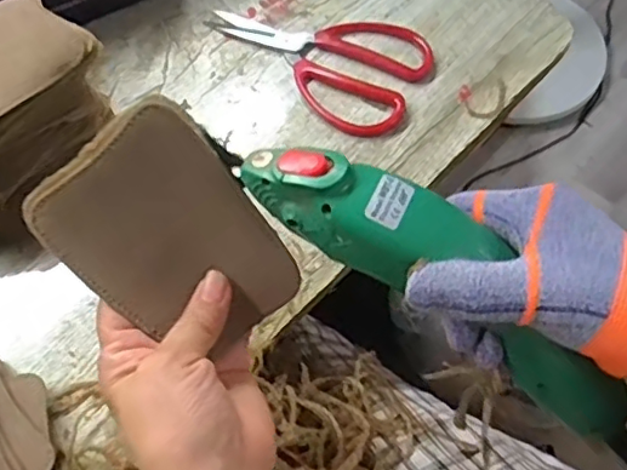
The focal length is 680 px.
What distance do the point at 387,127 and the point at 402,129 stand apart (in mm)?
11

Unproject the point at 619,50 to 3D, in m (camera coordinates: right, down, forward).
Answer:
(0.587, -0.355, 1.294)

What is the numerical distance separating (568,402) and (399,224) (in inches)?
4.97

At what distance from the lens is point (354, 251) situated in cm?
29.6

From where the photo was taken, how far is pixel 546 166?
1163 mm

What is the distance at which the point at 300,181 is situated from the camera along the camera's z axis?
0.29 metres

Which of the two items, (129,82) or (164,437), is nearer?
(164,437)

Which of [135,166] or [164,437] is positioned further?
[135,166]

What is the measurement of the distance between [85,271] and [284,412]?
0.543ft

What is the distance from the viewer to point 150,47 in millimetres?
572

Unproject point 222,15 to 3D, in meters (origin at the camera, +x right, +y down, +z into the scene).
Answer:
(-0.080, -0.193, 0.588)

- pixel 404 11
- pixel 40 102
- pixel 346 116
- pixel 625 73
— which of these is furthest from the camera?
pixel 625 73

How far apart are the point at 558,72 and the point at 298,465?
3.375ft

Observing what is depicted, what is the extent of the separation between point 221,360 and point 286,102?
261 millimetres

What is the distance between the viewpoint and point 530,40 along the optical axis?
569 mm

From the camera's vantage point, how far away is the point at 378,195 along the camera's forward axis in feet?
0.95

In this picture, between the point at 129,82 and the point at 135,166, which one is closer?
the point at 135,166

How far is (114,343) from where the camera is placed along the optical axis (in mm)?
327

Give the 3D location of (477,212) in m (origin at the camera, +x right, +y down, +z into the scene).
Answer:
(0.075, -0.010, 0.310)

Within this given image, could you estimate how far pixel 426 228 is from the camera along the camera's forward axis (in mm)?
292

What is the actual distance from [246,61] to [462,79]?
0.18 meters

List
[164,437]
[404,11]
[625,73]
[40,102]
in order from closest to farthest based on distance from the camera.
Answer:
[164,437] < [40,102] < [404,11] < [625,73]

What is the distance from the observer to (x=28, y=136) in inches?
17.54
